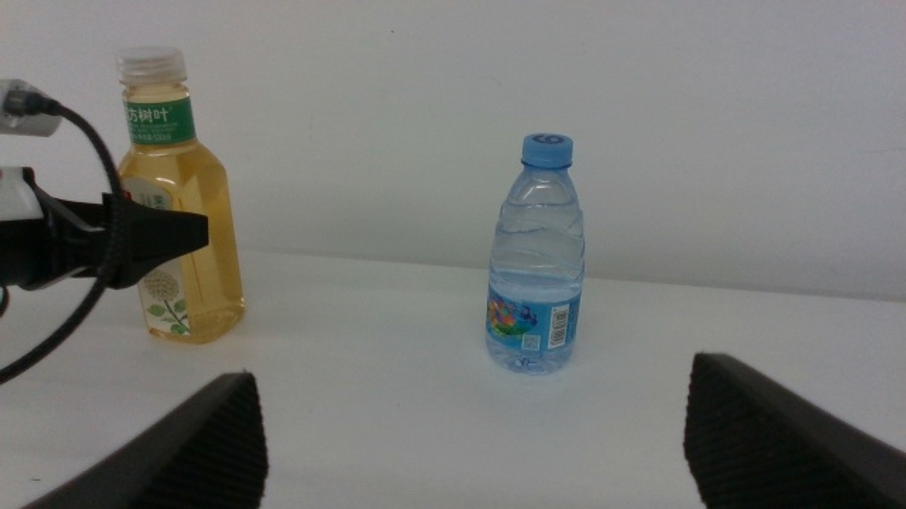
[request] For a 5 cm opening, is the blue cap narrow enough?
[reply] Yes
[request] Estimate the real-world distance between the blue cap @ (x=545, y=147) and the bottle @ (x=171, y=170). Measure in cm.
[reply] Measured in 3D, the distance from the blue cap @ (x=545, y=147) to the bottle @ (x=171, y=170) is 25 cm.
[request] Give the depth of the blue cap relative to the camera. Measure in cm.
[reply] The distance between the lens and the blue cap is 42 cm.
